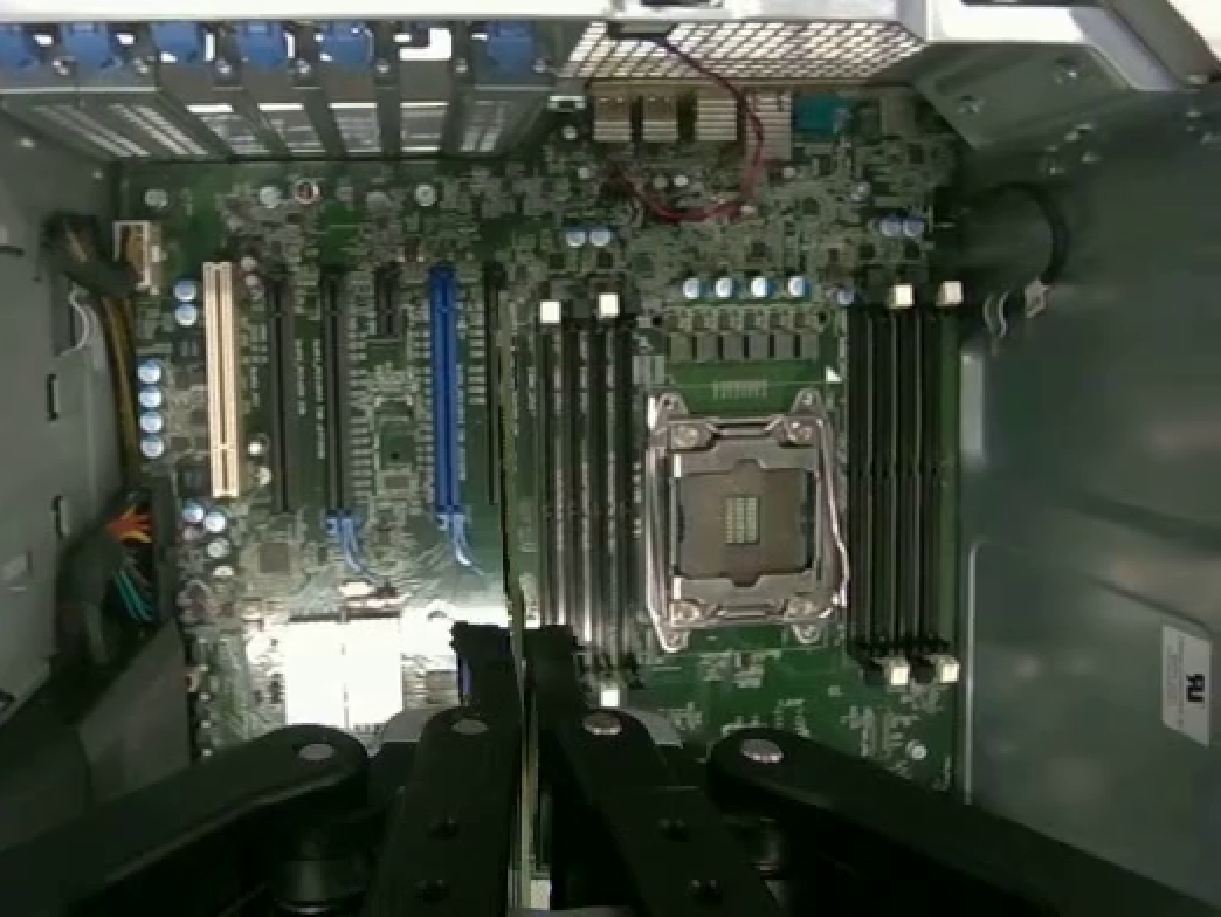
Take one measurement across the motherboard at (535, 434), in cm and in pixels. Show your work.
True size ≈ 32.0 cm
Edge pixels: (142, 432), (956, 437)
Apparent size = √((956 - 142)² + (437 - 432)²) = 814 px
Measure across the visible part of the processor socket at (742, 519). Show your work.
True size ≈ 7.8 cm
Edge pixels: (645, 522), (837, 518)
Apparent size = √((837 - 645)² + (522 - 518)²) = 192 px
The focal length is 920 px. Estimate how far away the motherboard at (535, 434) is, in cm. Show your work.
Depth = focal length · true size / apparent size = 920 · 32.0 / 814 = 36.2 cm
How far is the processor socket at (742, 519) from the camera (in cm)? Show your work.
Depth = focal length · true size / apparent size = 920 · 7.8 / 192 = 37.4 cm
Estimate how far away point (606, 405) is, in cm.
35.9
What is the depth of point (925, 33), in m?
0.223
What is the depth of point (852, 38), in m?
0.276
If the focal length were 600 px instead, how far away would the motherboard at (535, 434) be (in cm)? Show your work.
Depth = focal length · true size / apparent size = 600 · 32.0 / 814 = 23.6 cm
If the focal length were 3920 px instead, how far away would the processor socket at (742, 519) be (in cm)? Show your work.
Depth = focal length · true size / apparent size = 3920 · 7.8 / 192 = 159.2 cm
